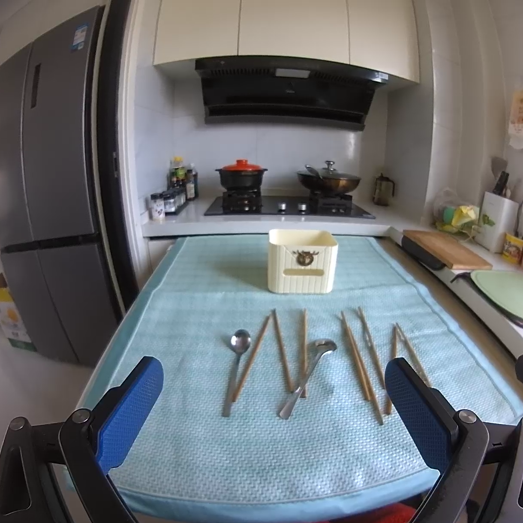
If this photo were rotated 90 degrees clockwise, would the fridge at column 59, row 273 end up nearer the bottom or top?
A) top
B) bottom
A) top
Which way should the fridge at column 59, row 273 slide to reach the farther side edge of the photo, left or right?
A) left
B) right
B) right
